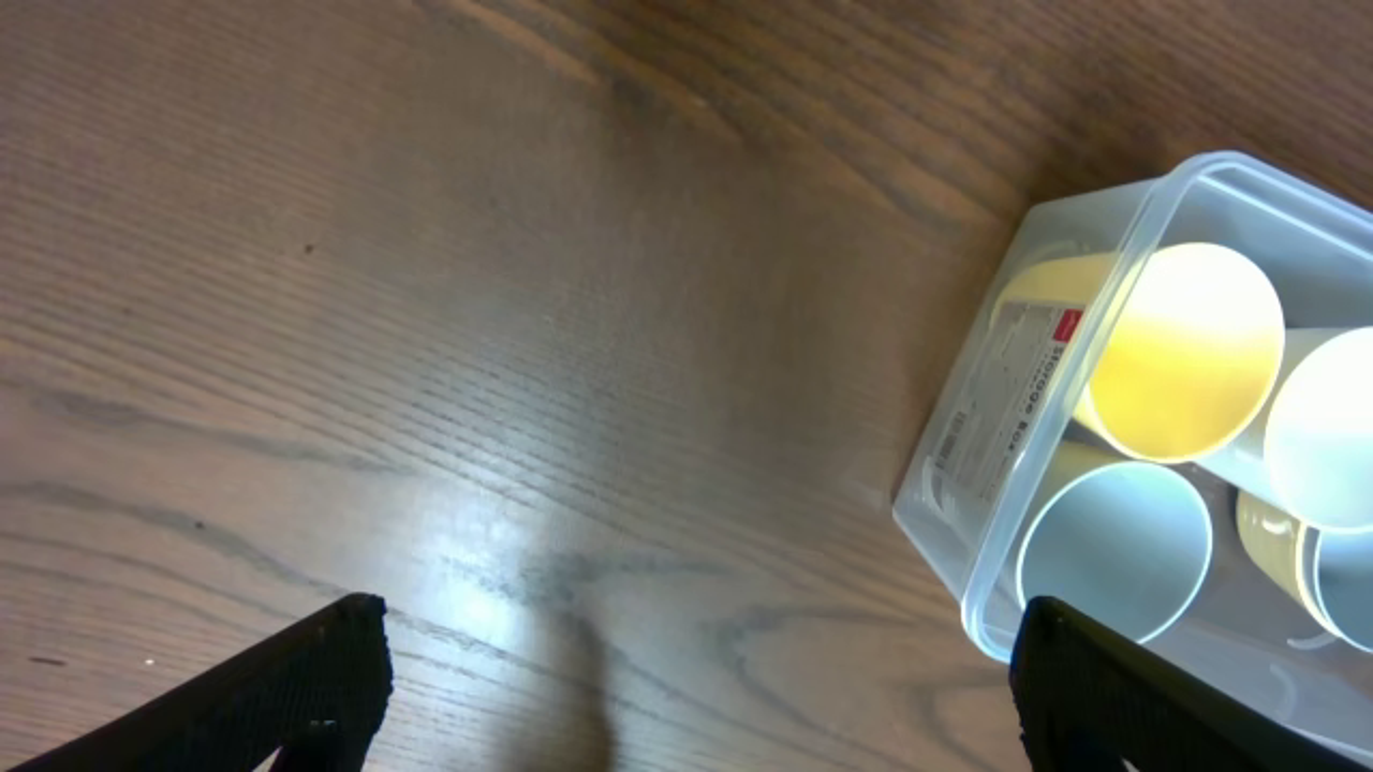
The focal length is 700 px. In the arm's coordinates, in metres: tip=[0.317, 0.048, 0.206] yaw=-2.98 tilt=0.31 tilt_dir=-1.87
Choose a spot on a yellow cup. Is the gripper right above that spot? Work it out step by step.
Yellow cup: at (1185, 376)
Going straight down, the gripper lands at: (620, 377)
Gap right in the image ≈ 0.206 m
Gap up in the image ≈ 0.011 m
Image right, in the arm's axes = (cos(yaw), sin(yaw)) = (cos(-2.98), sin(-2.98)) = (-0.987, -0.161)
Image up, in the arm's axes = (-sin(yaw), cos(yaw)) = (0.161, -0.987)
Move = gap right × image right + gap up × image up = 0.206 × (-0.987, -0.161) + 0.011 × (0.161, -0.987) = (-0.202, -0.044) m
New position = tip + move = (0.317, 0.048) + (-0.202, -0.044) = (0.115, 0.004) m
Distance to move = √((-0.202)² + (-0.044)²) = 0.207 m
Lined up (within 0.02 m)? 0.207 ≥ 0.02, so no
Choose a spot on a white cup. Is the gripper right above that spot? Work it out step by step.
White cup: at (1298, 459)
Going straight down, the gripper lands at: (620, 377)
Gap right in the image ≈ 0.242 m
Gap up in the image ≈ -0.018 m
Image right, in the arm's axes = (cos(yaw), sin(yaw)) = (cos(-2.98), sin(-2.98)) = (-0.987, -0.161)
Image up, in the arm's axes = (-sin(yaw), cos(yaw)) = (0.161, -0.987)
Move = gap right × image right + gap up × image up = 0.242 × (-0.987, -0.161) + (-0.018) × (0.161, -0.987) = (-0.242, -0.021) m
New position = tip + move = (0.317, 0.048) + (-0.242, -0.021) = (0.075, 0.027) m
Distance to move = √((-0.242)² + (-0.021)²) = 0.243 m
Lined up (within 0.02 m)? 0.243 ≥ 0.02, so no
